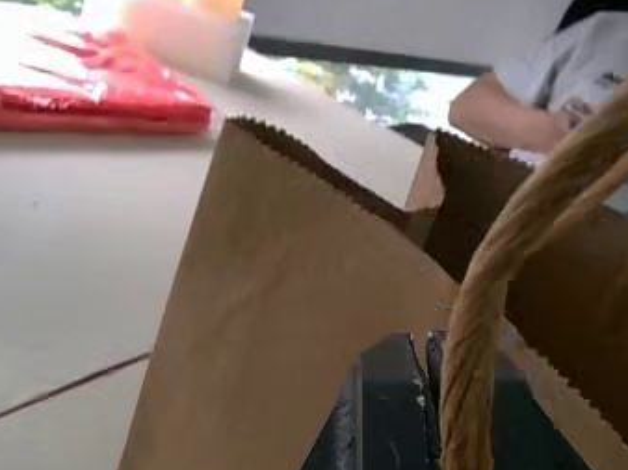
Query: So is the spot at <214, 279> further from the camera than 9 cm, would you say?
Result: Yes.
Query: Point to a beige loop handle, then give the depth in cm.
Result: <627, 143>, 5.6 cm
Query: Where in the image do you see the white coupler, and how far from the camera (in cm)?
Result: I can't find the white coupler in this picture.
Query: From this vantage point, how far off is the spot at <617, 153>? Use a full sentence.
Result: The distance from the camera to the spot at <617, 153> is 5.6 cm.
